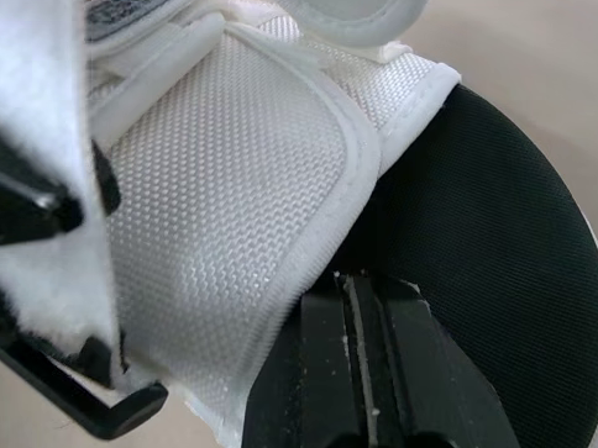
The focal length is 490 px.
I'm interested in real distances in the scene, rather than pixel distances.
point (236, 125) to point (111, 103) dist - 24 millimetres
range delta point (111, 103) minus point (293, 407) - 34 millimetres
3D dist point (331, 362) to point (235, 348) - 22 millimetres
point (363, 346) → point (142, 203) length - 48 millimetres
